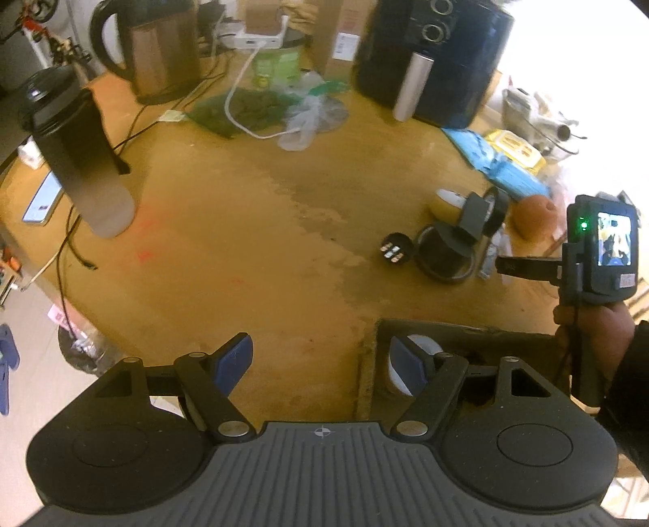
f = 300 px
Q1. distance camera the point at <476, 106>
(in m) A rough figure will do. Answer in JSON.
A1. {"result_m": 0.47}

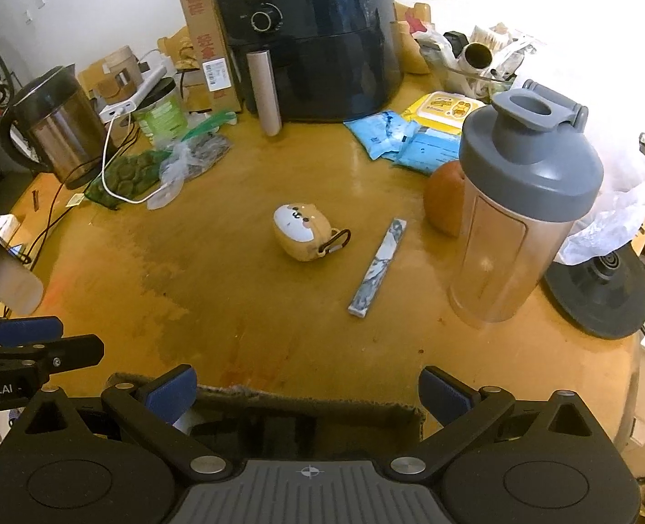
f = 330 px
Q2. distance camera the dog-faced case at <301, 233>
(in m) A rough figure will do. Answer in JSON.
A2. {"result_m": 0.32}

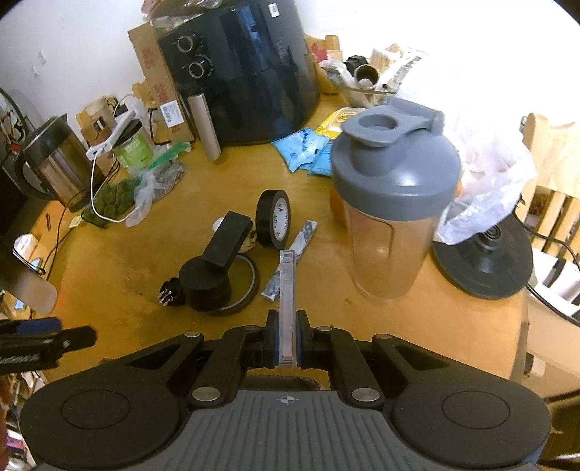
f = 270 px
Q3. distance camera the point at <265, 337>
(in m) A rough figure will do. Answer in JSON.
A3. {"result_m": 0.10}

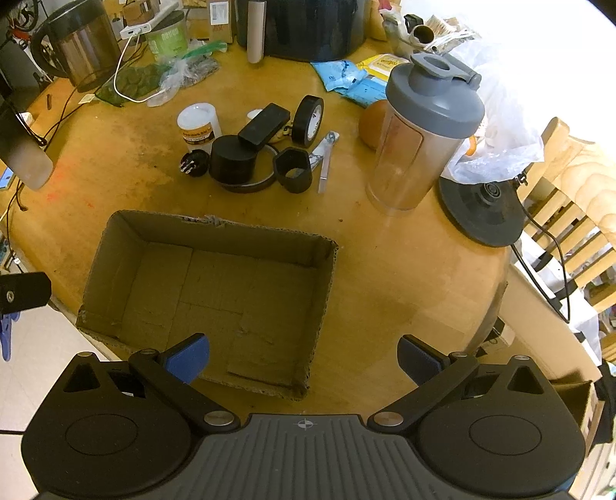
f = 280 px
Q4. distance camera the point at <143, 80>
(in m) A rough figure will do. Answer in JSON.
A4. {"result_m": 0.42}

